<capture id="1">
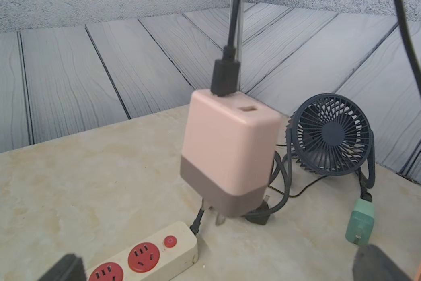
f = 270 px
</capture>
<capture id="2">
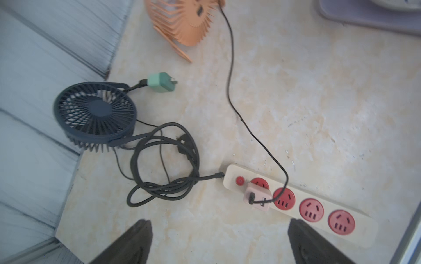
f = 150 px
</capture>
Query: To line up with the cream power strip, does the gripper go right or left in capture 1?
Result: left
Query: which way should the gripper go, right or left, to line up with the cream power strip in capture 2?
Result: right
